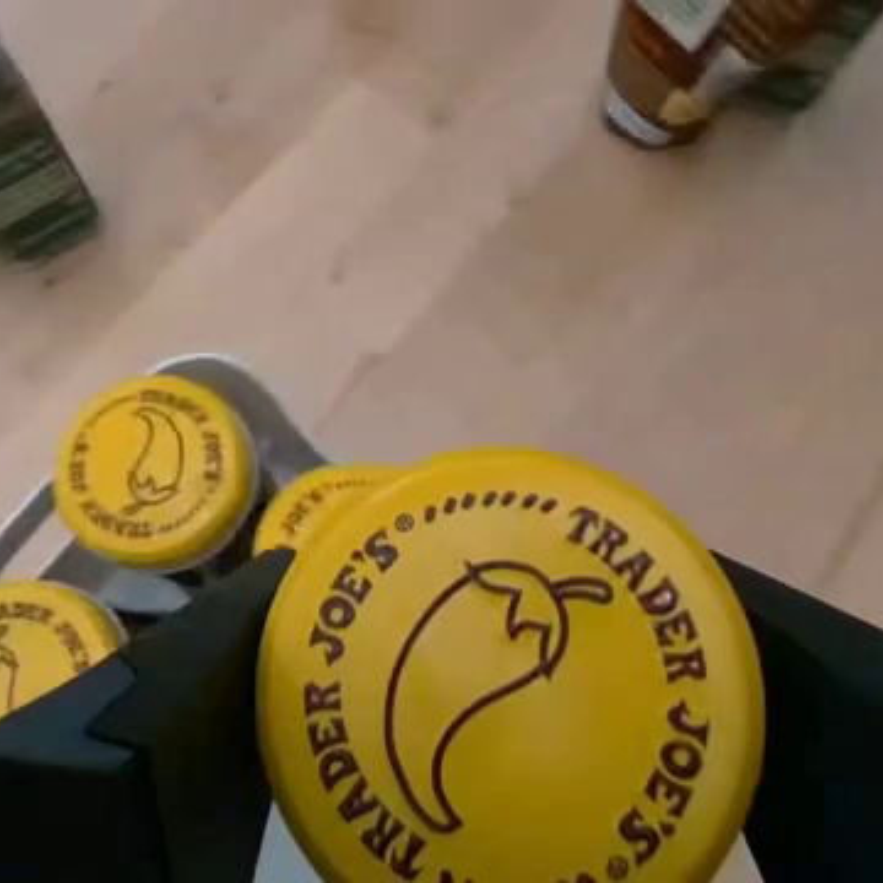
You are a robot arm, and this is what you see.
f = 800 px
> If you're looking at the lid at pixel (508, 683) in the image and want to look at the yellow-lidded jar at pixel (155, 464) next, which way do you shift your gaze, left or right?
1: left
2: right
1: left
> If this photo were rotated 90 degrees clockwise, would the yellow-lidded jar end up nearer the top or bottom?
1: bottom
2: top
2: top
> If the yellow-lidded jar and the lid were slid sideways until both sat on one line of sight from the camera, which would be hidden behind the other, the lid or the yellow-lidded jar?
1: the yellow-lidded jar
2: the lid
1: the yellow-lidded jar
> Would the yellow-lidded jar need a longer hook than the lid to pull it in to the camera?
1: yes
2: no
1: yes
